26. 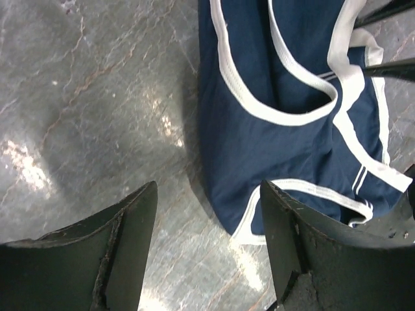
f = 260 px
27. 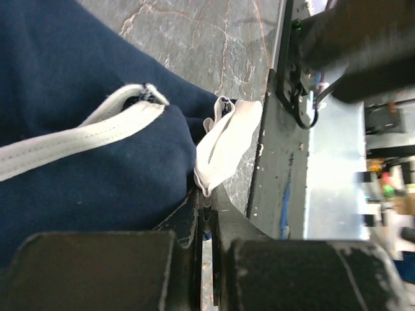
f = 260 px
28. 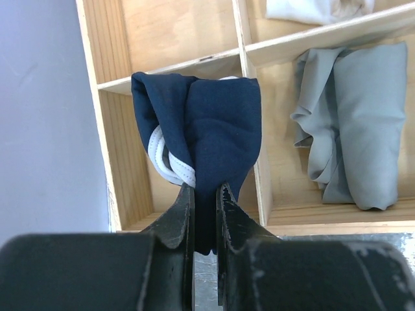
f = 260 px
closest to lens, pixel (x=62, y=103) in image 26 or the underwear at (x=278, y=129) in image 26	pixel (x=62, y=103) in image 26
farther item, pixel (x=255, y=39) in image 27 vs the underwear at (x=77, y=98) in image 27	pixel (x=255, y=39) in image 27
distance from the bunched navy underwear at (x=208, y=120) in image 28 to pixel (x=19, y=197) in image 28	167 millimeters
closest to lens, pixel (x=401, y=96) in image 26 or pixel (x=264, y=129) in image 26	pixel (x=264, y=129) in image 26
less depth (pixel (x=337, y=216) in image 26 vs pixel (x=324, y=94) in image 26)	pixel (x=324, y=94) in image 26
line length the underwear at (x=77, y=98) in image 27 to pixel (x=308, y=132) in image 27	291 millimeters
